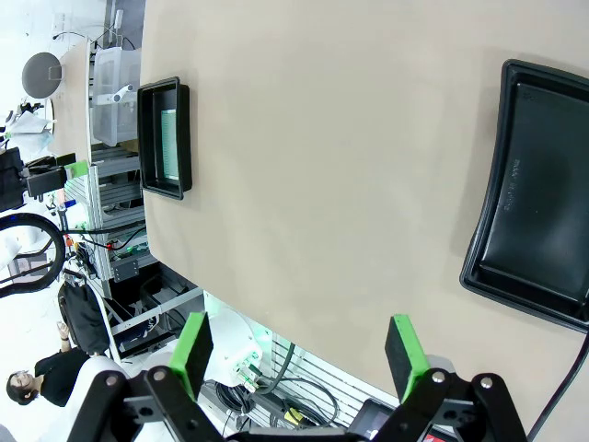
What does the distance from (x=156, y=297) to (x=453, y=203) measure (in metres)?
2.689

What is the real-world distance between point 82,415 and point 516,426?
121 millimetres

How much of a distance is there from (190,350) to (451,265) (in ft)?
0.850

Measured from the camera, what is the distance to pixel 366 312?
36.2 centimetres

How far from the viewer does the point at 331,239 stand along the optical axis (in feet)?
1.205

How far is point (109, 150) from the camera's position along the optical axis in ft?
5.498

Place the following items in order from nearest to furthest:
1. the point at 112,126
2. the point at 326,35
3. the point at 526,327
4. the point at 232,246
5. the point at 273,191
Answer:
the point at 526,327, the point at 326,35, the point at 273,191, the point at 232,246, the point at 112,126

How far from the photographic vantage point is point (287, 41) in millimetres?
331

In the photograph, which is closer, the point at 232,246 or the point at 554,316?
the point at 554,316

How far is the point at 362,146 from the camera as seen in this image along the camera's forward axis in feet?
1.030

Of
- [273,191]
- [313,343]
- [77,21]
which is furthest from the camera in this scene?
[77,21]

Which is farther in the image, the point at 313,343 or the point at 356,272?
the point at 313,343

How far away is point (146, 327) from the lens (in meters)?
2.177

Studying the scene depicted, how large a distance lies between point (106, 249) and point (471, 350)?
167.0cm

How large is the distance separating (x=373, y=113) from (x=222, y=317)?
0.608m

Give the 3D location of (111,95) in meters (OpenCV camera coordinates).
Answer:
(-0.853, -0.630, 1.283)

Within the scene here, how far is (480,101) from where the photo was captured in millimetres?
231

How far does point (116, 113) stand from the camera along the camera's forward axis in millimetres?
1403

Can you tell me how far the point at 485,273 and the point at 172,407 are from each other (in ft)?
0.883

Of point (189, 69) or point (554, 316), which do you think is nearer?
point (554, 316)

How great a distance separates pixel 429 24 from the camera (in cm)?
23.5

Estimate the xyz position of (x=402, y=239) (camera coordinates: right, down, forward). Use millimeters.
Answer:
(107, 10, 313)

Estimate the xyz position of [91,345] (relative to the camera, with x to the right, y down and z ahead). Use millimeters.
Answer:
(-1111, 633, 1485)
